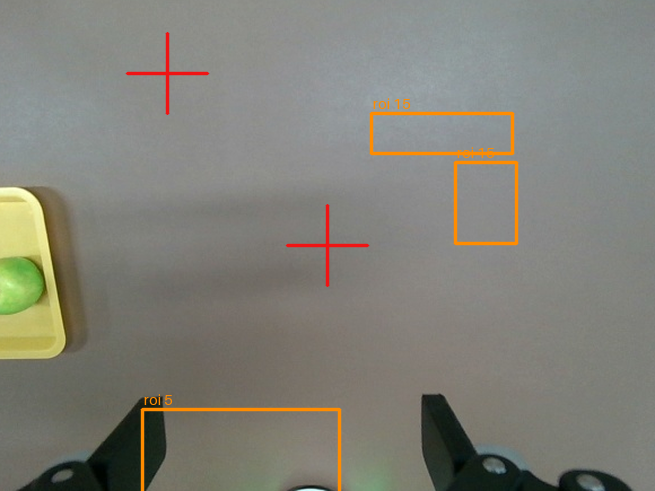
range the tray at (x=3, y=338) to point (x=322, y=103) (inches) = 24.3
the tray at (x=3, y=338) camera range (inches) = 26.8
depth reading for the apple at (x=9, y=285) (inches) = 23.3
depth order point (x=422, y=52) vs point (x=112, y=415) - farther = point (x=112, y=415)
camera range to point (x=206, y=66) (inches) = 23.1
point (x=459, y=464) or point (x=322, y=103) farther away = point (x=322, y=103)
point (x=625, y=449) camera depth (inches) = 27.6
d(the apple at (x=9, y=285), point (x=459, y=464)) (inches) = 26.5
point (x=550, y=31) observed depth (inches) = 22.1
